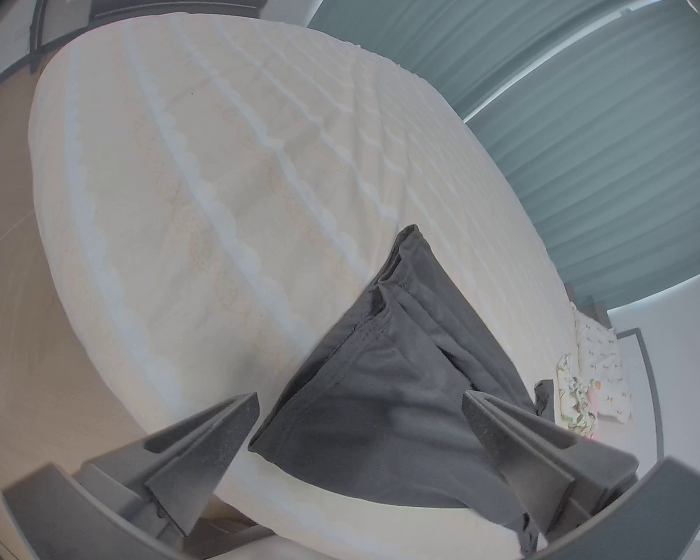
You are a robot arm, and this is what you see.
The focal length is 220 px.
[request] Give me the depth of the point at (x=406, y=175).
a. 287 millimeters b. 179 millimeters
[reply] a
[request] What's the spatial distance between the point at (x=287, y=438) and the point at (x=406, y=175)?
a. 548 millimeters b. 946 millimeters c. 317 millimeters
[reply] c
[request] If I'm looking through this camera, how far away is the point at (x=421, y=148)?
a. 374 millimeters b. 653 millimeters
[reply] a
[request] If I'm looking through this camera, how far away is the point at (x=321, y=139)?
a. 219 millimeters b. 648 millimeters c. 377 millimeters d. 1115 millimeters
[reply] a
